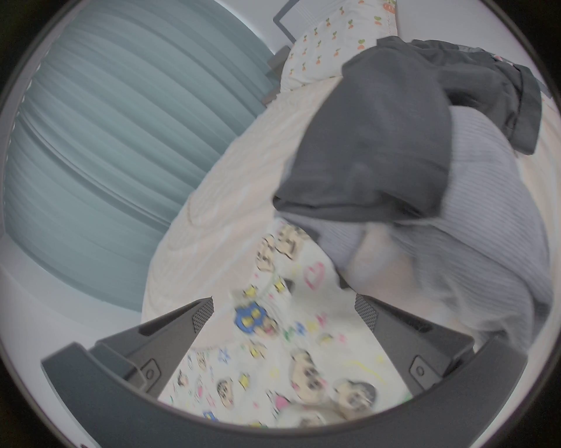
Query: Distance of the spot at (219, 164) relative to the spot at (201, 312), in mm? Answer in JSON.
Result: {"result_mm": 858}
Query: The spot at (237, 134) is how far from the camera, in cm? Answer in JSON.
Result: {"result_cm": 108.7}
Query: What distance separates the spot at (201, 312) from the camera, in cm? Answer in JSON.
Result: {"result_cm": 7.6}
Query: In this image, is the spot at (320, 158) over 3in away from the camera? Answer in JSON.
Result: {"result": true}
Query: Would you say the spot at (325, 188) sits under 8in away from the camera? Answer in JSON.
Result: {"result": true}
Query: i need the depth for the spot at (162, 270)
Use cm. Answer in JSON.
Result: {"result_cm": 62.1}
